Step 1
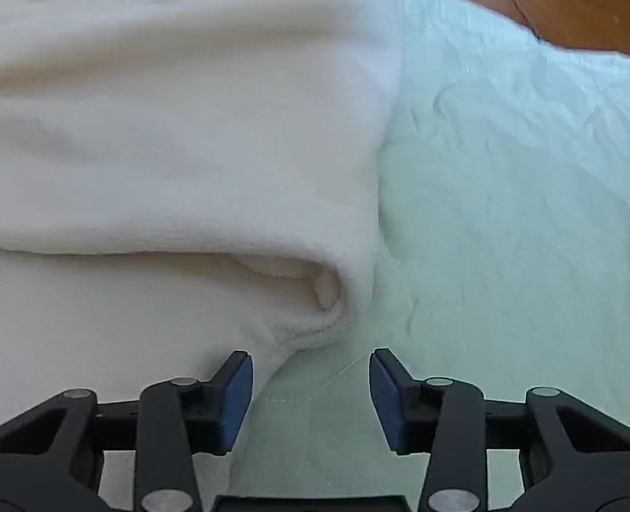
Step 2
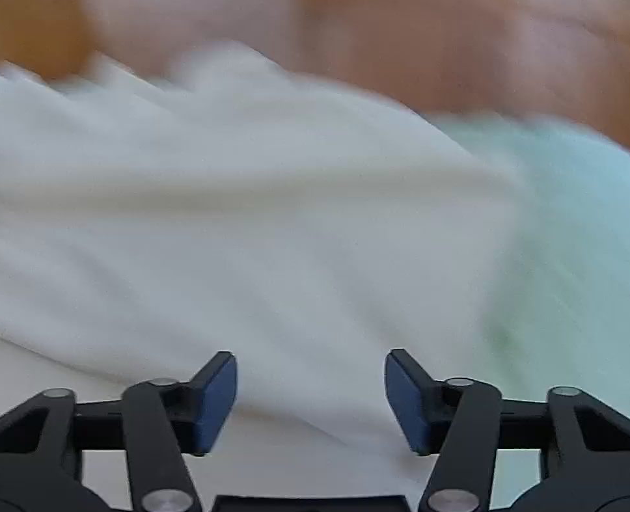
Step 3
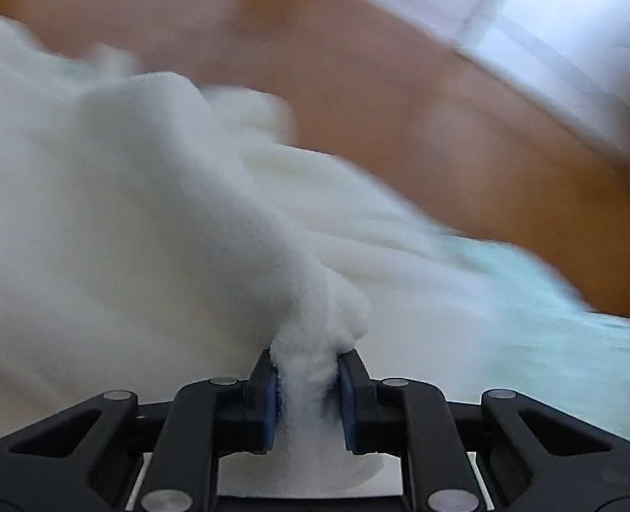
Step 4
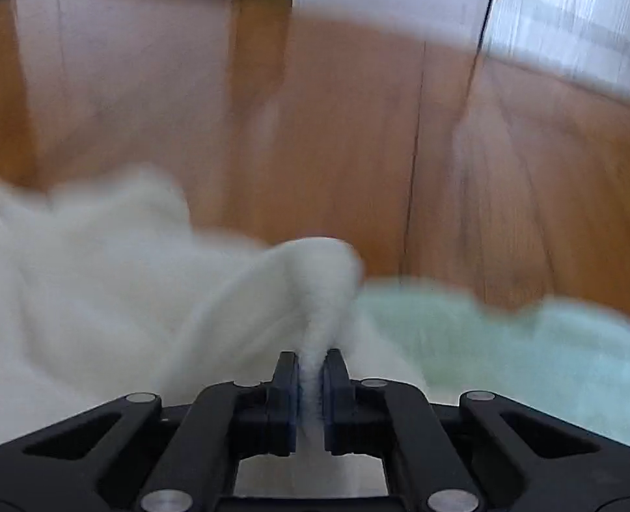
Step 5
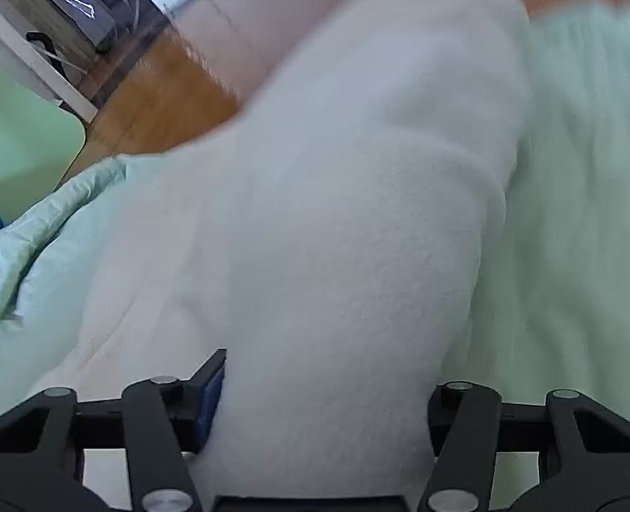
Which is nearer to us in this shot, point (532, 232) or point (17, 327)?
Point (532, 232).
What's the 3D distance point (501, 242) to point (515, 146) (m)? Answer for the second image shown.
Approximately 0.095 m.
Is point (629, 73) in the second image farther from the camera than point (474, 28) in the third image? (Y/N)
N.
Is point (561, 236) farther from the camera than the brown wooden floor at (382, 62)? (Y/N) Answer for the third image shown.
N.
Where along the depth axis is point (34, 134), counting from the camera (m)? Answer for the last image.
Approximately 0.966 m.
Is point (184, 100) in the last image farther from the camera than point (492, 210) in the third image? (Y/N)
Y.
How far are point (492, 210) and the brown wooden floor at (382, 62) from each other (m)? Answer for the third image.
Approximately 0.378 m.
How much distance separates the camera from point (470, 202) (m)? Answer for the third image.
Approximately 0.667 m.
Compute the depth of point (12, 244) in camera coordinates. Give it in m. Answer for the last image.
Approximately 0.544 m.
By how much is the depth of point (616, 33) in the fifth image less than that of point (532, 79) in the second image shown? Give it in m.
0.303 m.
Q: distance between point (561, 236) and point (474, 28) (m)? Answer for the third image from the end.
Approximately 0.677 m.
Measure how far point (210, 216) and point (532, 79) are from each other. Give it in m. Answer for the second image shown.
Approximately 0.478 m.
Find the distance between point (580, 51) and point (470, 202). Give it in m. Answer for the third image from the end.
Approximately 0.787 m.
